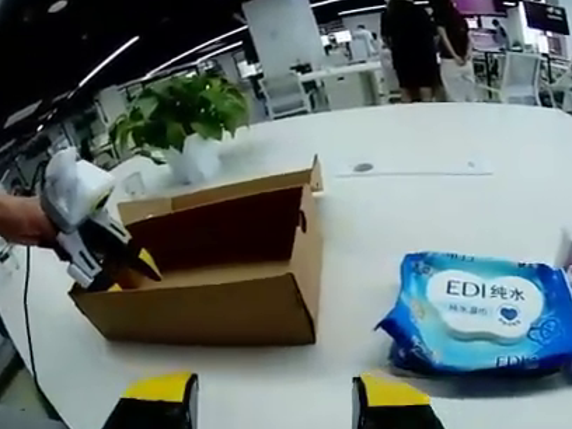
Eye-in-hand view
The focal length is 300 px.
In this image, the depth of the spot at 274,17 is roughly 4.643 m.
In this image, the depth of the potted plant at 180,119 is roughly 0.660 m.
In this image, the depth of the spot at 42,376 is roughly 0.272 m.
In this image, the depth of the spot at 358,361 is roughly 0.226 m.
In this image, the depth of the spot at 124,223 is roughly 0.414 m.
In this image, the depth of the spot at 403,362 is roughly 0.206 m.
